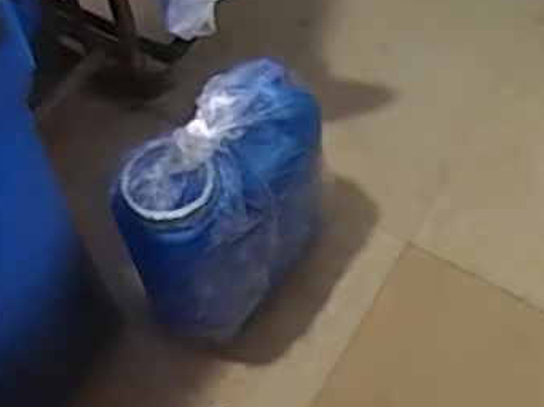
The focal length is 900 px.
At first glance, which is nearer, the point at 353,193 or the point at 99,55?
the point at 353,193

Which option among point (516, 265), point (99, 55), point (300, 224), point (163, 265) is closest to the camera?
point (163, 265)

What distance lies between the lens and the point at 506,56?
1.82m

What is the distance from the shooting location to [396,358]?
1.51m

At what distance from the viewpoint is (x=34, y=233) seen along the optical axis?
1148 mm

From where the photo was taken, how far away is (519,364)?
1.47 m

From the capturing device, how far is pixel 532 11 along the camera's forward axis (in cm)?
187.2

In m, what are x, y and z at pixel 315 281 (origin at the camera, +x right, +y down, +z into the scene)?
(0.075, 0.133, 1.556)

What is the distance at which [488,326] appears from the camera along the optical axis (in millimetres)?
1511

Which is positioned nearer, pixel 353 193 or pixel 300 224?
pixel 300 224

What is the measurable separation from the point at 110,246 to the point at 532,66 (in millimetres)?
906

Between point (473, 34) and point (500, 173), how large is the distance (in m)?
0.43

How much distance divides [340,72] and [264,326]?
59.0 cm

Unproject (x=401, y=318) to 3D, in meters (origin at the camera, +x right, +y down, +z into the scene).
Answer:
(0.222, 0.196, 1.544)

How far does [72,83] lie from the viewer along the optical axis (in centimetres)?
182.6

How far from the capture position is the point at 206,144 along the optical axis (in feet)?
3.91

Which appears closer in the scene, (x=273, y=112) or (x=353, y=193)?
(x=273, y=112)

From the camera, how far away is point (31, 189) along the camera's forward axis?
1.11 metres

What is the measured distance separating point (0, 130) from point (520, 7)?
127.8 centimetres

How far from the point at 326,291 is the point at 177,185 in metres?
0.46

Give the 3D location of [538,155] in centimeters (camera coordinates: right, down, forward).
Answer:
(51.7, -9.2, 170.4)

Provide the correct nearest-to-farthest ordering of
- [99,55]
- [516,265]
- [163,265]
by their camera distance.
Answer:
[163,265] → [516,265] → [99,55]

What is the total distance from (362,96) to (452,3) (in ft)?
1.13
